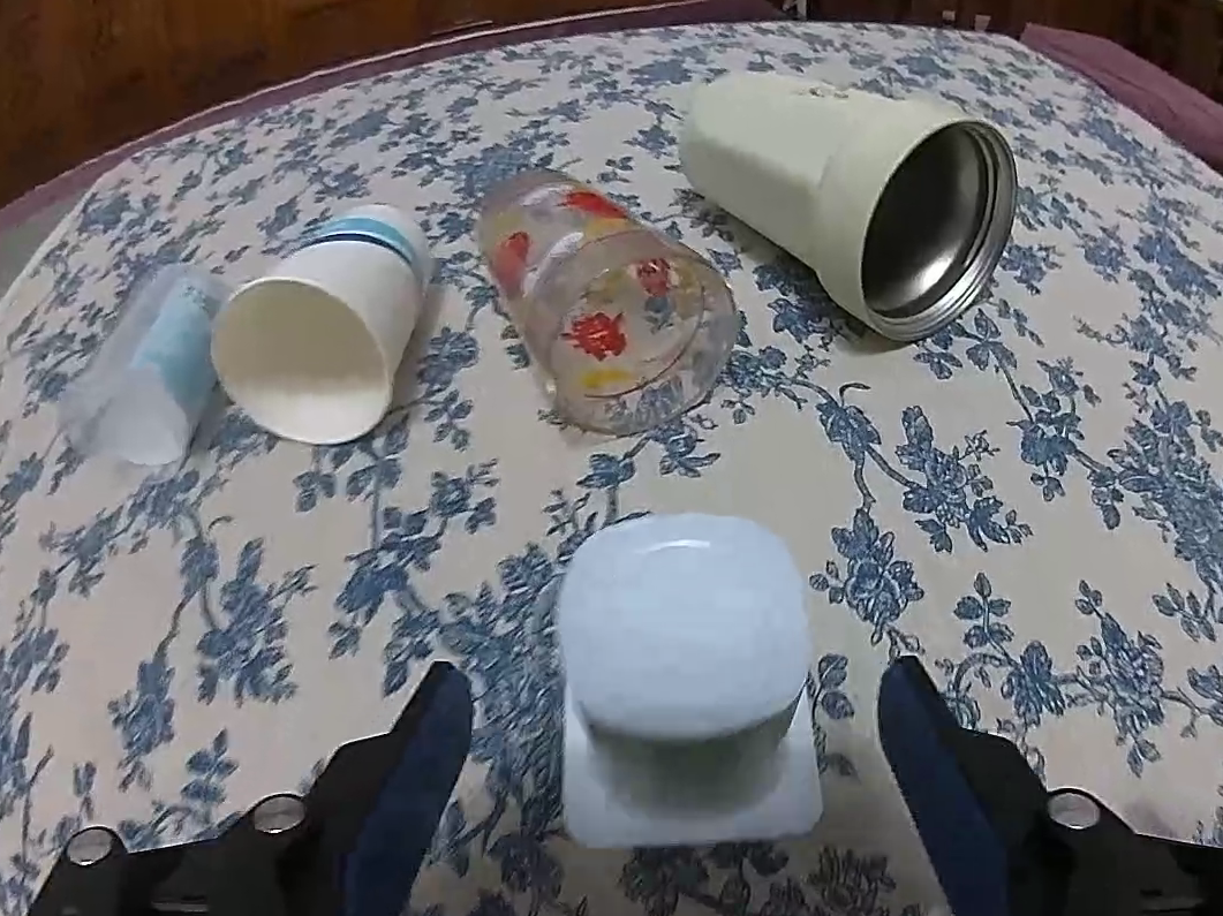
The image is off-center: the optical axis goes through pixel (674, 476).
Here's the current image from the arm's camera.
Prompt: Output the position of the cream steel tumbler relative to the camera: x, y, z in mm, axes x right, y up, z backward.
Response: (57, 94, -215)

